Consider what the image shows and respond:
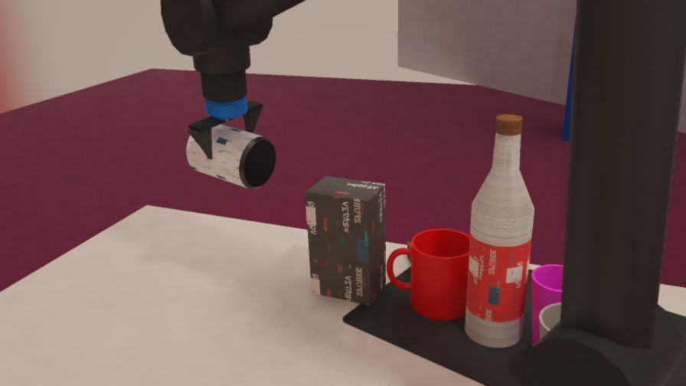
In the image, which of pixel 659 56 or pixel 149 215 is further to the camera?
pixel 149 215

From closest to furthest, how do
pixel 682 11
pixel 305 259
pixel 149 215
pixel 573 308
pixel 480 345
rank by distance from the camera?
pixel 682 11
pixel 573 308
pixel 480 345
pixel 305 259
pixel 149 215

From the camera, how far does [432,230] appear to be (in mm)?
886

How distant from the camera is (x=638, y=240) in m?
0.44

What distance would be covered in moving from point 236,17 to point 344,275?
15.66 inches

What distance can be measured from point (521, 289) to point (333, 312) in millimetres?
272

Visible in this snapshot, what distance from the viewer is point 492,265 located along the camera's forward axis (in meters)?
0.74

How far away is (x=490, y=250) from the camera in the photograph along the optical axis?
2.406 ft

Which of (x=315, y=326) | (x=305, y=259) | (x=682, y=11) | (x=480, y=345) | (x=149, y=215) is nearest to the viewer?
(x=682, y=11)

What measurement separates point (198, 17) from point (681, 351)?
0.60 metres

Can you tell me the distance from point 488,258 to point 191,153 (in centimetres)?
42.7

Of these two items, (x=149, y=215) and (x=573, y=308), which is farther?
(x=149, y=215)

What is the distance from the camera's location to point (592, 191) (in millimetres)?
443

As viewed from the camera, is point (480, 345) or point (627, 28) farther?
point (480, 345)

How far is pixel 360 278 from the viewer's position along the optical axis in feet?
2.86

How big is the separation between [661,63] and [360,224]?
495 millimetres

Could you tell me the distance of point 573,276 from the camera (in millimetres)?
481

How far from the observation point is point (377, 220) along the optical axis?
0.86m

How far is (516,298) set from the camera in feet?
2.49

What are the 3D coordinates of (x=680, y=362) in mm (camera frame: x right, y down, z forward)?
(421, 212, 744)

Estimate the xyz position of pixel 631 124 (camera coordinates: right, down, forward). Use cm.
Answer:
(20.0, -4.8, 41.3)

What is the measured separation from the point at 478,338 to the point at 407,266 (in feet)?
0.73

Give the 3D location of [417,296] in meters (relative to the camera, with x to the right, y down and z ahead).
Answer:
(0.107, 0.148, 0.854)
